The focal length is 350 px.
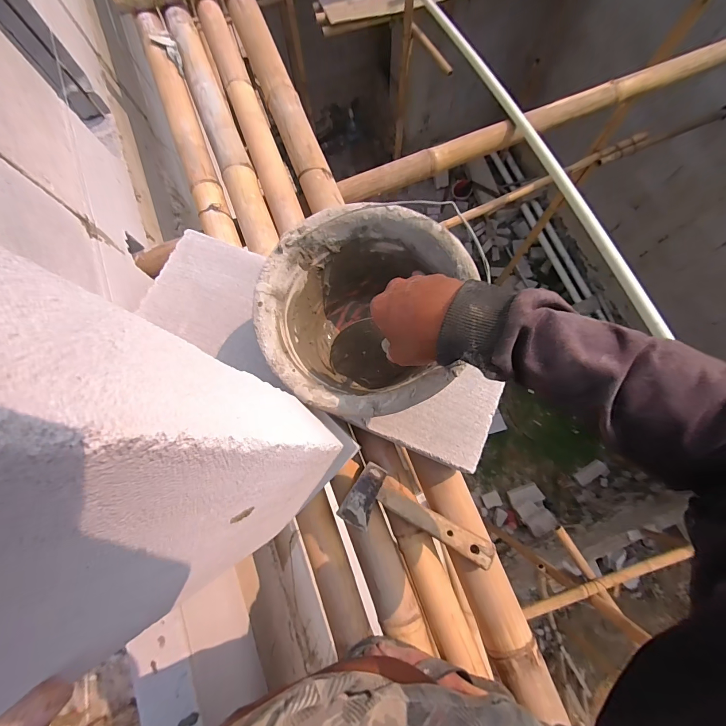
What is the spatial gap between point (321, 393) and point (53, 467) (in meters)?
0.312

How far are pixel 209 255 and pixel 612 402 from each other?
602 millimetres

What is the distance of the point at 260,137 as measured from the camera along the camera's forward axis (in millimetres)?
754

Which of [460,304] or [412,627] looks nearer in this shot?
[460,304]

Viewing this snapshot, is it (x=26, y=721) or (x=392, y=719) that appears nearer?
(x=26, y=721)

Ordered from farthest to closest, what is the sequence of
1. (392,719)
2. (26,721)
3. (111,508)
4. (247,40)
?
(247,40)
(392,719)
(26,721)
(111,508)

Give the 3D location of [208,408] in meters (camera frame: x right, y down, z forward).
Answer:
(-0.057, 0.017, 0.128)

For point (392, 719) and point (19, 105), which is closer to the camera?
point (392, 719)

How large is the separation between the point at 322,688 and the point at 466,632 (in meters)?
0.383

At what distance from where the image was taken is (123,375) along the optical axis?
93 mm

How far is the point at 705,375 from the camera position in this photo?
8.50 inches

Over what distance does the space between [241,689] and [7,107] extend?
0.921 meters

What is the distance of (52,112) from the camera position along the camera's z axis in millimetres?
609

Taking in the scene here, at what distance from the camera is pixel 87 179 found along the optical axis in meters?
0.654

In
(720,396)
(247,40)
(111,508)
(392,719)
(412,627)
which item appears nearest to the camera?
(111,508)

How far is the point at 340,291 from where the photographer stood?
20.90 inches

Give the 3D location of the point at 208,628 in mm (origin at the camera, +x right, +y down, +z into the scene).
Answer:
(-223, 383, 501)

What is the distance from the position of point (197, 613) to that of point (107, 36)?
156.7 centimetres

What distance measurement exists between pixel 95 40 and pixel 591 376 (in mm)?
1439

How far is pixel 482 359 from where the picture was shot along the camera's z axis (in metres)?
0.260

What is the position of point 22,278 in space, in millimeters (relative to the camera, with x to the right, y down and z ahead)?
(-89, -22, 91)

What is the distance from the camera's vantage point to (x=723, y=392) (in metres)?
0.210

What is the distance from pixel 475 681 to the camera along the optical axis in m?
0.483
